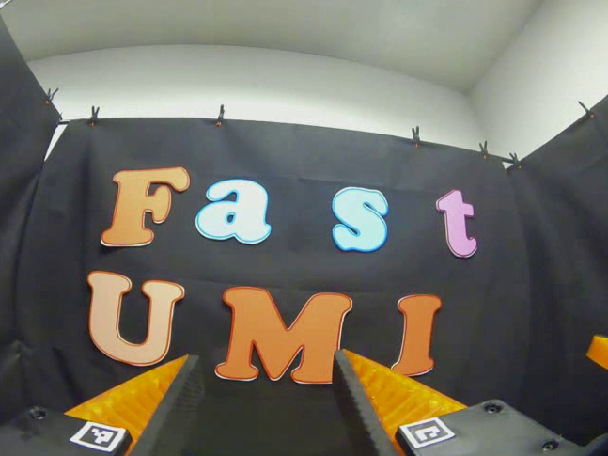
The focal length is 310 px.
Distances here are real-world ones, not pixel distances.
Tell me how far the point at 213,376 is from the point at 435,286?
832 millimetres

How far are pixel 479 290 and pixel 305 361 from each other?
74.2 cm

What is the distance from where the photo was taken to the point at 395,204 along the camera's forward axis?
1179mm

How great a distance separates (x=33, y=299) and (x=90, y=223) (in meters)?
0.426

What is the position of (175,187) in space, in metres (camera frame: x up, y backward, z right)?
(0.184, -1.110, -0.510)

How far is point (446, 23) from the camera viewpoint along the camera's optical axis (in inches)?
75.07

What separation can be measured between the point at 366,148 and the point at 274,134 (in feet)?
1.412

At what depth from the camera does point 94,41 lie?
2.020 m

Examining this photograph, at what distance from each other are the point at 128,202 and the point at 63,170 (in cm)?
43.7

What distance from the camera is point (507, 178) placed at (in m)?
1.388

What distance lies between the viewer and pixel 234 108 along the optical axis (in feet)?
7.239

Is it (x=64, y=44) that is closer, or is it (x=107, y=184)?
(x=107, y=184)

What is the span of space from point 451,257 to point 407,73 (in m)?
2.705

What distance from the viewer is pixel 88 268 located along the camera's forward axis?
885mm

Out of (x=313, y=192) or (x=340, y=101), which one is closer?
(x=313, y=192)

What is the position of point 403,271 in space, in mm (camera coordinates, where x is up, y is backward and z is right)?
(-175, -1034, 361)

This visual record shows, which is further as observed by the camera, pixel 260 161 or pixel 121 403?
pixel 260 161

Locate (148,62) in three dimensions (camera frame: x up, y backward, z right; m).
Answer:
(1.826, -2.197, -1.434)

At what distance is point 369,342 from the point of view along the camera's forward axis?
0.896m

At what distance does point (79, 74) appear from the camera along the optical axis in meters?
2.025

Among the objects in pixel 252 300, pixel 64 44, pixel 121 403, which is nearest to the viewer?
pixel 121 403

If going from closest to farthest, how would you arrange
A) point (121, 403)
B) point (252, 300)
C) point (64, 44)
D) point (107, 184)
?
1. point (121, 403)
2. point (252, 300)
3. point (107, 184)
4. point (64, 44)

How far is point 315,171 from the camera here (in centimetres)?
122.3
